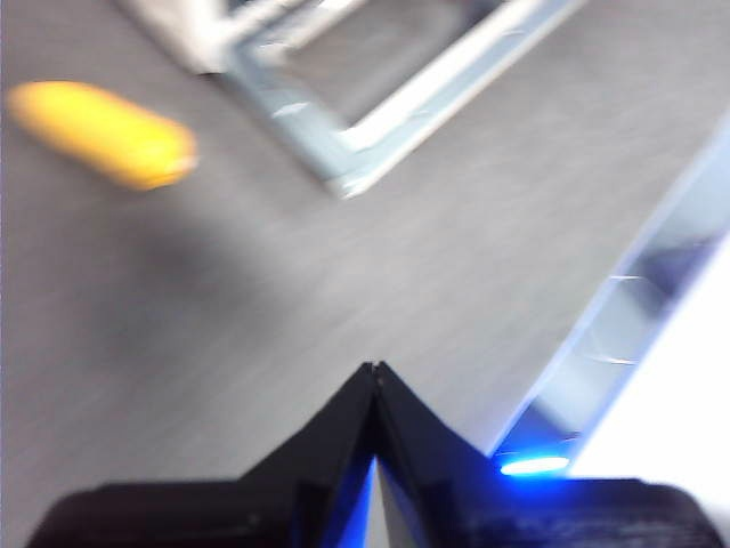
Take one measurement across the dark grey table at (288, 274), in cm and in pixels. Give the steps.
Actual size ≈ 46.3 cm
Edges: (8, 274), (609, 274)
Apparent size = 609 - 8 = 601 px
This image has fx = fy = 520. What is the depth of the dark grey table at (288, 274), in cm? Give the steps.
Distance = focal length × actual size / apparent size = 520 × 46.3 / 601 = 40.1 cm
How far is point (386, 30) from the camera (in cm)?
48.0
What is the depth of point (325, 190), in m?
0.42
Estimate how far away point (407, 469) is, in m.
0.08
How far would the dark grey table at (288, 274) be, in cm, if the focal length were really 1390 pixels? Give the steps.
Distance = focal length × actual size / apparent size = 1390 × 46.3 / 601 = 107.1 cm
